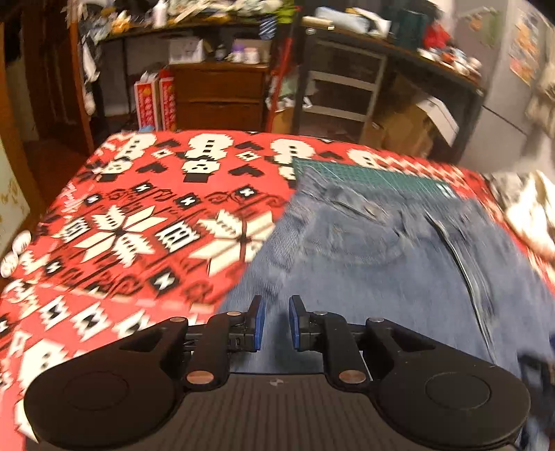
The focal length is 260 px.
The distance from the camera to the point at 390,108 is 1.259 m.
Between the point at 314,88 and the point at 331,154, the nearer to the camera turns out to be the point at 331,154.
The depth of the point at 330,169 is 0.352 m.
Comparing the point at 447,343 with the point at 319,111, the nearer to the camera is the point at 447,343.
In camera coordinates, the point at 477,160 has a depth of 1.114 m.
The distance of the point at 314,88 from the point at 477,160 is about 1.033 m.
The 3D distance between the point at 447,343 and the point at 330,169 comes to 0.270 m.
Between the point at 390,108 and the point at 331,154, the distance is 1.221 m.
